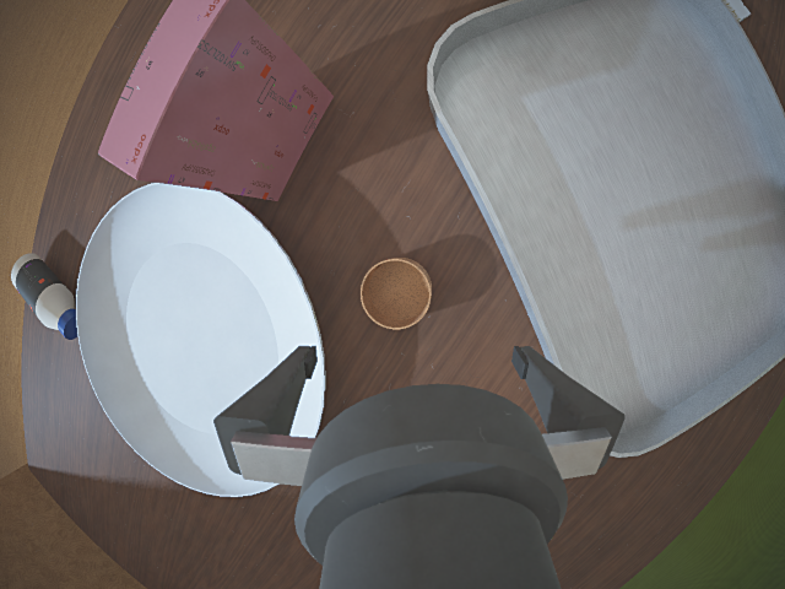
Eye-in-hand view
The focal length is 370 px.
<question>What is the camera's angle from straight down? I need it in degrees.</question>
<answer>12°.</answer>
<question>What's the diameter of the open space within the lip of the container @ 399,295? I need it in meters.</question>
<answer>0.042 metres.</answer>
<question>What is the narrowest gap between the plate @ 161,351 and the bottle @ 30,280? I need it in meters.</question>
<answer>0.013 metres.</answer>
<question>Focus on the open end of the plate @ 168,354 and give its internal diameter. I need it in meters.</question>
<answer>0.263 metres.</answer>
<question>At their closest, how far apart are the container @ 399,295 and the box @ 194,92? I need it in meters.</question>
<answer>0.086 metres.</answer>
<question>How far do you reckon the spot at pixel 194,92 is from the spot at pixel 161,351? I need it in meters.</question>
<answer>0.251 metres.</answer>
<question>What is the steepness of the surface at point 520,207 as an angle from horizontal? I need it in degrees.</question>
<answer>0°.</answer>
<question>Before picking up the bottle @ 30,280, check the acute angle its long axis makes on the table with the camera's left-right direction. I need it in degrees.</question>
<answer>29°.</answer>
